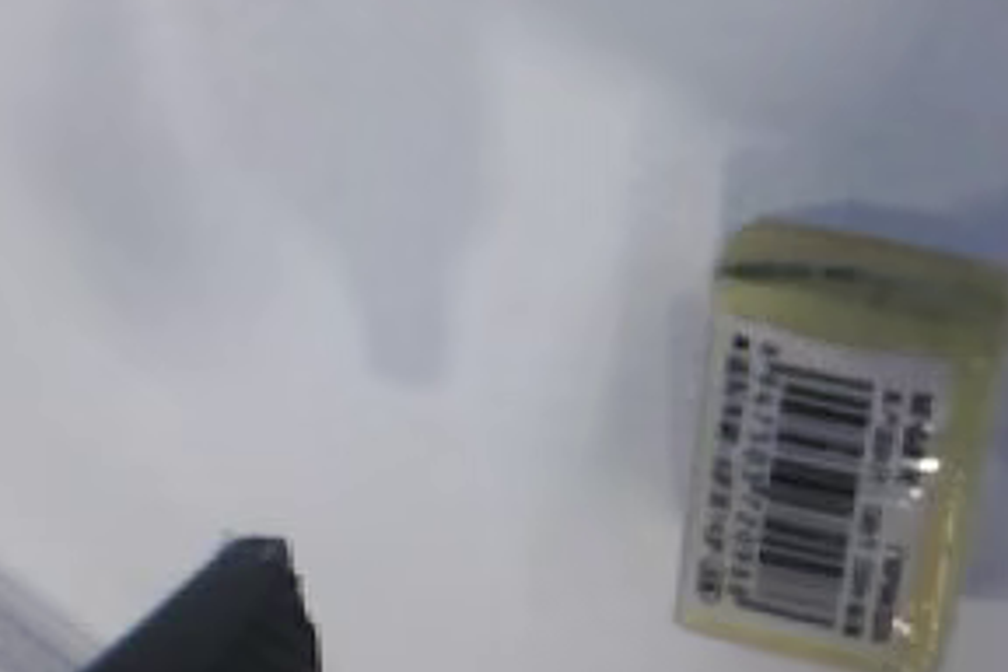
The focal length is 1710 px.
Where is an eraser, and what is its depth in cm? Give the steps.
Pixel: (845, 449)
Edge pixels: (788, 653), (880, 236)
Span in pixels = √((880 - 788)² + (653 - 236)²) = 427 px
Real span ≈ 3.4 cm
Depth = focal length · real span / span in pixels = 1710 · 3.4 / 427 = 13.6 cm
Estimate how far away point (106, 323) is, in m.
0.155
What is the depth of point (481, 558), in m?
0.156
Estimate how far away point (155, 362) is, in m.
0.155
